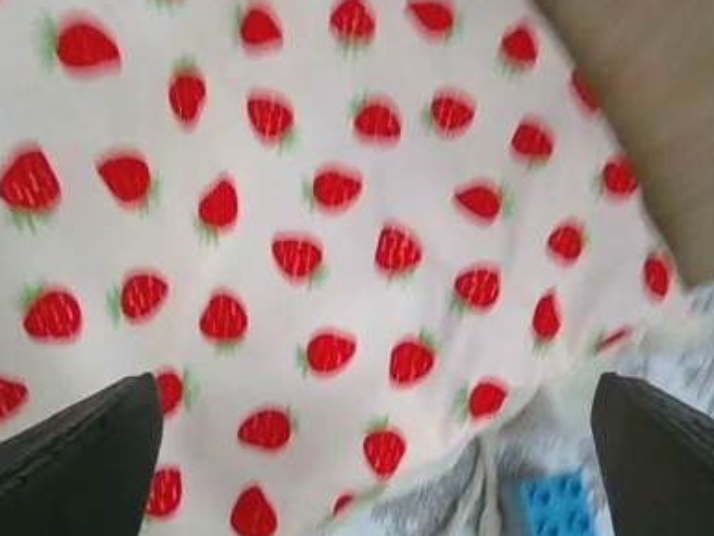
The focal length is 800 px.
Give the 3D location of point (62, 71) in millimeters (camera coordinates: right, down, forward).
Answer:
(-81, -54, 225)

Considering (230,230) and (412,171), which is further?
(412,171)

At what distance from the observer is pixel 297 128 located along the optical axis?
26.0 centimetres

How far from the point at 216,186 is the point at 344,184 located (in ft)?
0.14

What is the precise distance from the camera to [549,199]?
28.5cm

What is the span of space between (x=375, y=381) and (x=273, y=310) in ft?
0.14

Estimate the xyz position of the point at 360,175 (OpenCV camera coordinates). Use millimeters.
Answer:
(1, -30, 266)

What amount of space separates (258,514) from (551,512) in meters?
0.17

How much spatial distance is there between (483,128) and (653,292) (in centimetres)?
8.8

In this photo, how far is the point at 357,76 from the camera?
10.61 inches

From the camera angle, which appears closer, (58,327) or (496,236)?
(58,327)

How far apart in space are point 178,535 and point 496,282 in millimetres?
132

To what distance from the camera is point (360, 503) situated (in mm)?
265

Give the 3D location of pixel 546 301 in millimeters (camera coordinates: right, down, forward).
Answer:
(67, 12, 281)

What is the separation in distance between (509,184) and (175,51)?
0.12m

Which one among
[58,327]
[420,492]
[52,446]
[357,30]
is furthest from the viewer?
[420,492]

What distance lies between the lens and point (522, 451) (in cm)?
40.5

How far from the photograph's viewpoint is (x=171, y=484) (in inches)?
9.39

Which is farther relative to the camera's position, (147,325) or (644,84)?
(644,84)

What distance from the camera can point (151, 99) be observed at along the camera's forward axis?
238 millimetres

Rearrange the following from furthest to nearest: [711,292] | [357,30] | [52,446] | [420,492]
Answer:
[711,292]
[420,492]
[357,30]
[52,446]

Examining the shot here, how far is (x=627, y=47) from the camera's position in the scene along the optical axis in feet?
0.94

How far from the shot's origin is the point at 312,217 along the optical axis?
0.848 ft
